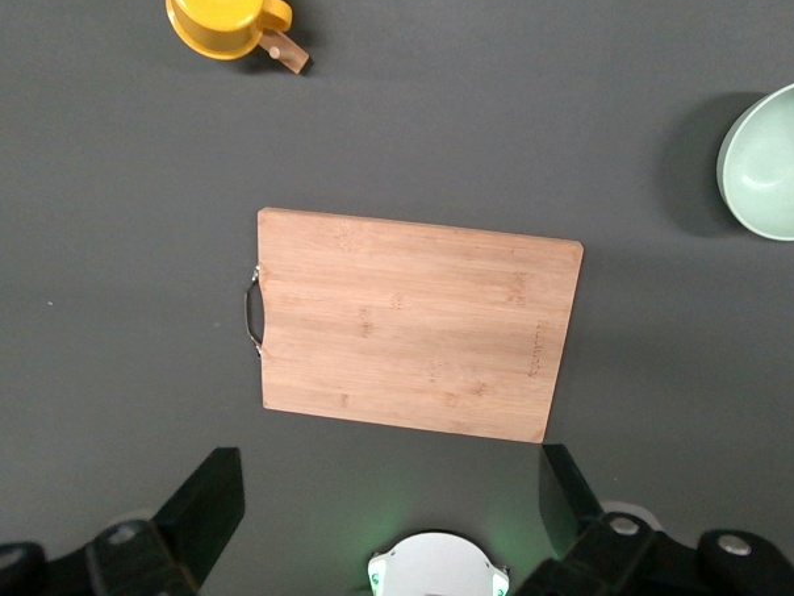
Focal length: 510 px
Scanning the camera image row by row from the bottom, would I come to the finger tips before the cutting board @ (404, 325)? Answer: Yes.
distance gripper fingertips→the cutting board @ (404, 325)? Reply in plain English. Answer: Straight-line range from the fingertips to the cutting board @ (404, 325): 38.4 cm.
